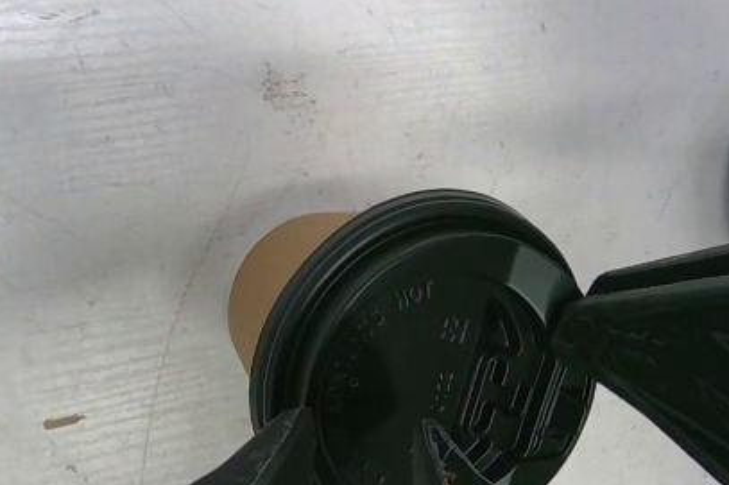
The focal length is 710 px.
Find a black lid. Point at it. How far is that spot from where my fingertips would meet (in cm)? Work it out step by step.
Where the fingertips would meet: pixel (359, 431), depth ~ 14.9 cm
Black lid: pixel (412, 319), depth ~ 15.7 cm
Ahead = object depth - fingertip depth = 15.7 - 14.9 = 0.8 cm
Right of the fingertips ~ 1.2 cm
Down from the fingertips ~ -2.4 cm
Total distance = sqrt(ahead**2 + right**2 + down**2) = sqrt(0.8**2 + 1.2**2 + (-2.4)**2) = 2.8 cm
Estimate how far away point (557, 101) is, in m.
0.279
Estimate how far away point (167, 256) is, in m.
0.227
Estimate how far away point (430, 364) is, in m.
0.163
